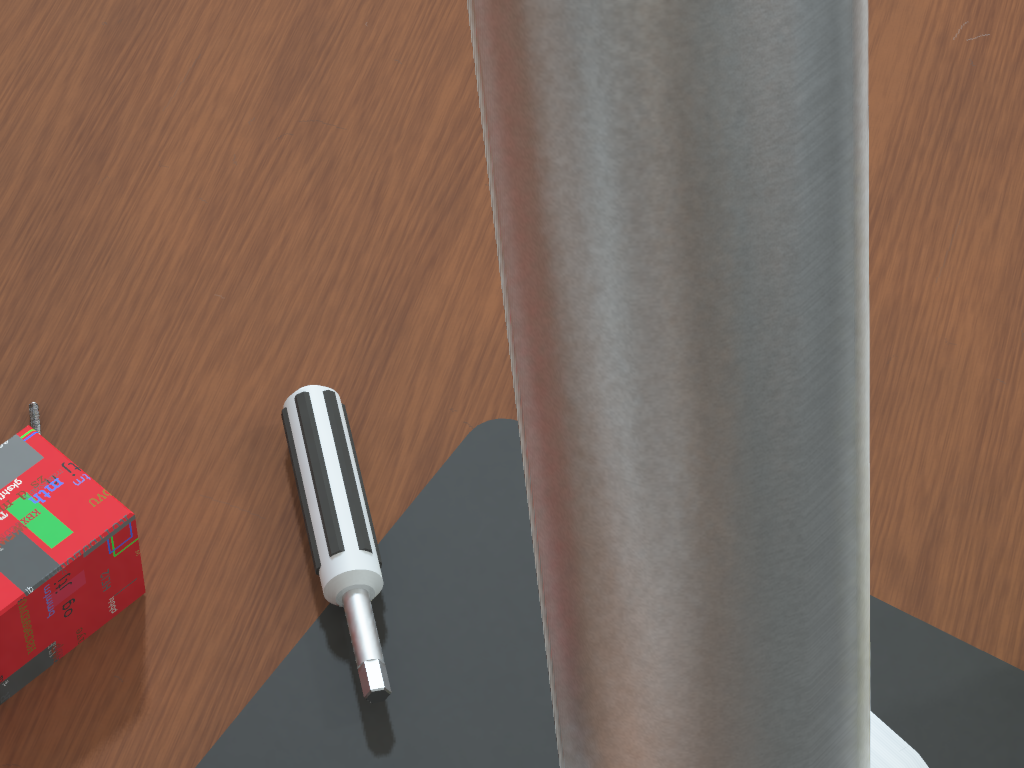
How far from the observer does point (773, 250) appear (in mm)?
451

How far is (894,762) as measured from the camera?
0.61 meters

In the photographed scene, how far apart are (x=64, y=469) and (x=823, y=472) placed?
0.35 m

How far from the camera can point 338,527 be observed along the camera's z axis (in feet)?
2.64

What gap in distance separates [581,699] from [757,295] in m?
0.12

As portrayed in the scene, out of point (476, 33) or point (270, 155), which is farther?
point (270, 155)

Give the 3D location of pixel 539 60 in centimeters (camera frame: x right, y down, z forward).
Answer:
(0.4, -4.9, 42.9)

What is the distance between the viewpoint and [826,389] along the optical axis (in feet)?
1.58

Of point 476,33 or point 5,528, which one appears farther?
point 5,528

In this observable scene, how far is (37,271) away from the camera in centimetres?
89.1

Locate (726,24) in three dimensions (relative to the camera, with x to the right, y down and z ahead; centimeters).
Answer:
(3.2, -5.3, 41.8)

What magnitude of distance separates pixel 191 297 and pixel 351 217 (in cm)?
6.0

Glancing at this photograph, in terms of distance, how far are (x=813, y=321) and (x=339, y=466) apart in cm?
36.9

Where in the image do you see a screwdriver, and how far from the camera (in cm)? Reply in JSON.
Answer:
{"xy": [338, 521], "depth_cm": 80.7}

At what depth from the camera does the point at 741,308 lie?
0.46 m

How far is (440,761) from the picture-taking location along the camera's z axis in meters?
0.78

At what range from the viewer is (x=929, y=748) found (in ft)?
2.57

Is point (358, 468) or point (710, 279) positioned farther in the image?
point (358, 468)
